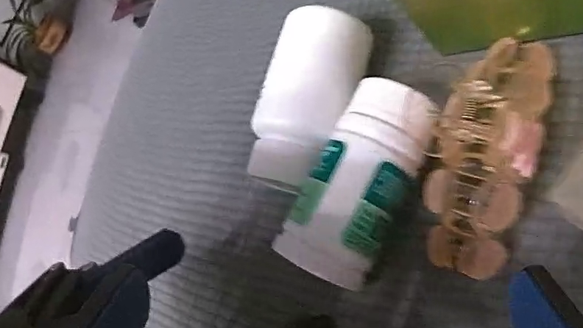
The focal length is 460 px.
Looking at the picture, what's the actual width of the teal-label bottle located at (353, 181)?
[1] 34 millimetres [2] 65 millimetres [3] 18 millimetres [4] 126 millimetres
Answer:
1
From this vantage point, how far off is the teal-label bottle located at (353, 181)?
[1] 161 millimetres [2] 301 millimetres
Answer:
1
How long is the teal-label bottle located at (353, 181) at its longest point?
[1] 347 millimetres [2] 211 millimetres [3] 128 millimetres [4] 78 millimetres
Answer:
4
